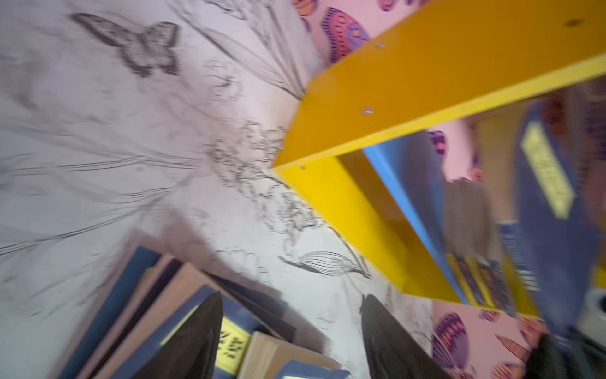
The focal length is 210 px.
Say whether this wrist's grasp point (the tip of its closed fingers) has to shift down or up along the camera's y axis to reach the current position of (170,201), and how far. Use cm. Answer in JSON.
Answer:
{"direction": "up", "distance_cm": 3.6}

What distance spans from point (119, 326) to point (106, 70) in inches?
7.57

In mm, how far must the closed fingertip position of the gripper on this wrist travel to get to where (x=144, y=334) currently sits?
115

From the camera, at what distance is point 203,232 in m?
0.222

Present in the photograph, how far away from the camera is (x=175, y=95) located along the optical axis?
22.2cm

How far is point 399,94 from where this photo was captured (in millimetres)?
200

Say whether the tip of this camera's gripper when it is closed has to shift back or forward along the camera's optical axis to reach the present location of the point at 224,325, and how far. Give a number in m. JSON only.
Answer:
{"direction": "forward", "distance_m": 0.087}

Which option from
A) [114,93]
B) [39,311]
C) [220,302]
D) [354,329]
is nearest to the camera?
[220,302]

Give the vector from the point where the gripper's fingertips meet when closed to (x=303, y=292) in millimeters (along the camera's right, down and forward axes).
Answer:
(19, 96, 216)

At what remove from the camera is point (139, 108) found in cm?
19.7

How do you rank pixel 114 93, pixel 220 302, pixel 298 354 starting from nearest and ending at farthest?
1. pixel 220 302
2. pixel 114 93
3. pixel 298 354

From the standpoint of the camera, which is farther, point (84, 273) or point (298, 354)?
point (298, 354)

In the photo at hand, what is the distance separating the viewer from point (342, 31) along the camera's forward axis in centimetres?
43.7

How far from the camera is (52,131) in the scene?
155 millimetres

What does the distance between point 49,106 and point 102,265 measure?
4.59 inches

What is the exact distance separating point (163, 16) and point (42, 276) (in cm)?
24.2

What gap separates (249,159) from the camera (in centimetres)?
27.7

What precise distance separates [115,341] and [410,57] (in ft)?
1.105

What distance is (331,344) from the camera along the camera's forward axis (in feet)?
1.108

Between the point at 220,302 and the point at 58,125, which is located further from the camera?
the point at 58,125

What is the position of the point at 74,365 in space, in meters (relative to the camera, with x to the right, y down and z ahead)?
(-0.141, 0.110, 0.138)

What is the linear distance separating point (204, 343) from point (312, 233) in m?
0.276

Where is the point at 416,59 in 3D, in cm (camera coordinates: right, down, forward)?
(12.5, -11.7, 21.1)

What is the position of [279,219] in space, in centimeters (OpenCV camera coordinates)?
(-1.7, 4.6, 29.8)

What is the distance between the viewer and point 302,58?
0.398m

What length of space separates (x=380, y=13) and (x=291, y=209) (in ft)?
1.240

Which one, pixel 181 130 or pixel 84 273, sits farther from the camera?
pixel 181 130
